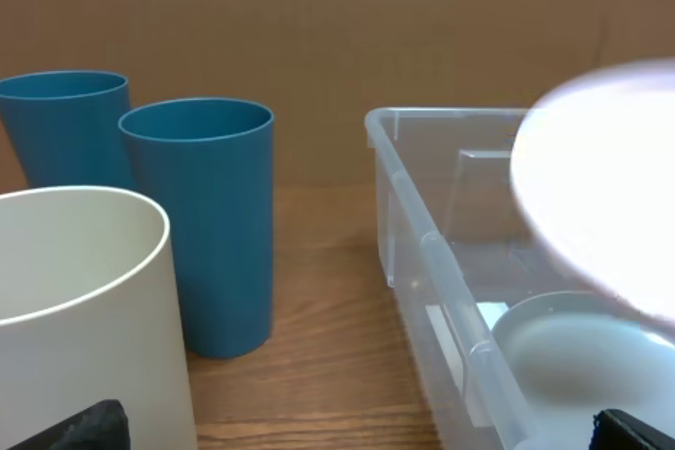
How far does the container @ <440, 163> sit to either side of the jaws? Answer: 7.2 centimeters right
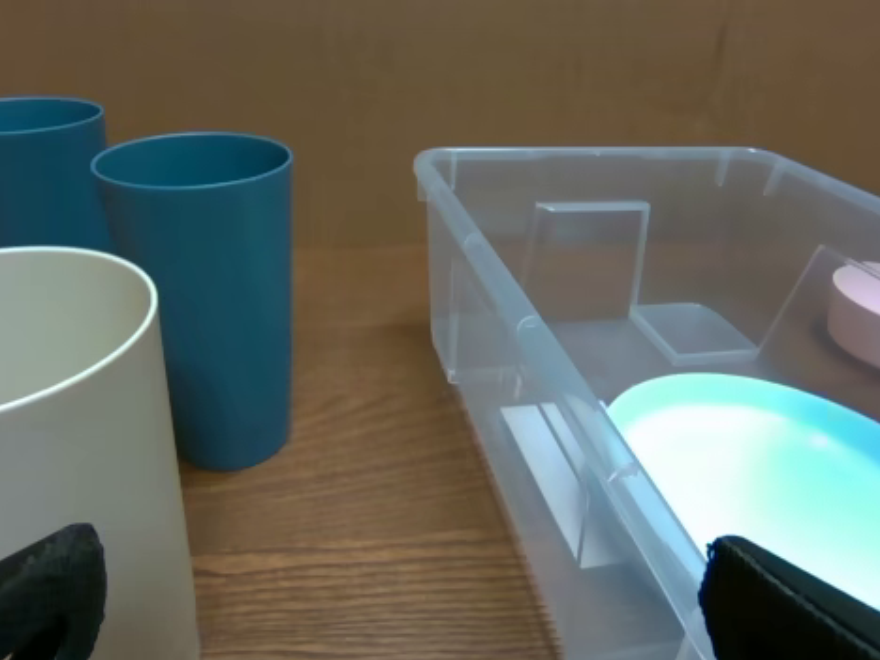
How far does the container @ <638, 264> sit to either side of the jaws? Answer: 17.4 centimeters right
